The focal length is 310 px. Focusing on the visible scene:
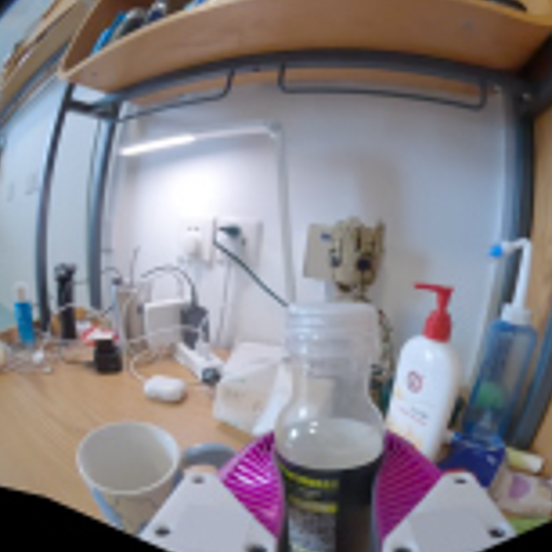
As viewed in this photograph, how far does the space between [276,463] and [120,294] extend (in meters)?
0.478

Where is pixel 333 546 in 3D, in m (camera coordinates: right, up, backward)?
(0.020, -0.118, -0.098)

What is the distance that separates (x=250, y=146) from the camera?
1.815 ft

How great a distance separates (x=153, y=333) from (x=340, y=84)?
535 millimetres

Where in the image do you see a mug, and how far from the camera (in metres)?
(128, 467), 0.205 metres

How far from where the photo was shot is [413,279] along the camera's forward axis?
488 mm

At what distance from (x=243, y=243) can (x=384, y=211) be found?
255 mm

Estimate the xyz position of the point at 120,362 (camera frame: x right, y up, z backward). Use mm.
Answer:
(-265, -136, -467)

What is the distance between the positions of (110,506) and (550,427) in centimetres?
44.3

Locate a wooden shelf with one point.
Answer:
(319, 27)

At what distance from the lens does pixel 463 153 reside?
430 mm

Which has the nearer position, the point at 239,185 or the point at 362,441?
the point at 362,441

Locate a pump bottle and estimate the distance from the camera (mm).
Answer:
(431,377), 258 mm

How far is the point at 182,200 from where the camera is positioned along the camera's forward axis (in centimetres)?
61.6

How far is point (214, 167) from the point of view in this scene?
583 mm

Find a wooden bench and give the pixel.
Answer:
[30, 441]

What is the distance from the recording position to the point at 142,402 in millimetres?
386

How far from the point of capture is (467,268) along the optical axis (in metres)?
0.453

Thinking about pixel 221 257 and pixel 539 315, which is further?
pixel 221 257

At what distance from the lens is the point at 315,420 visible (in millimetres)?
104

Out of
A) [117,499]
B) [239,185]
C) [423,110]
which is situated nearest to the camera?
[117,499]
